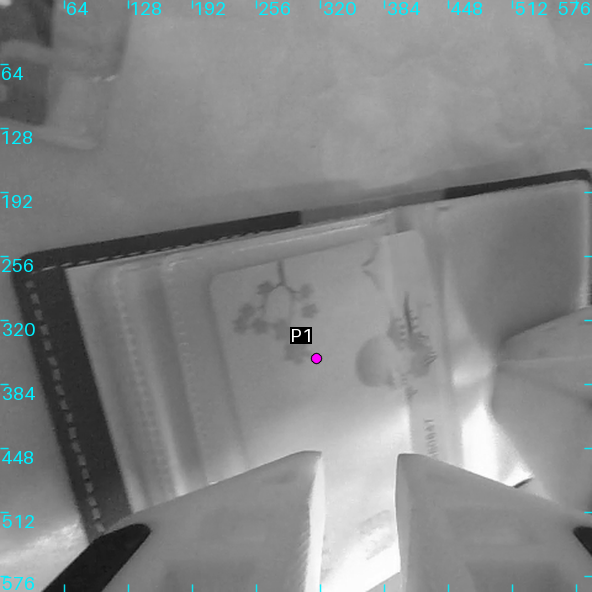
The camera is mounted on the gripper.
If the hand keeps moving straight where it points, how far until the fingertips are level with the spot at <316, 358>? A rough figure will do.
About 3 cm
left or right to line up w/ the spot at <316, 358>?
Left
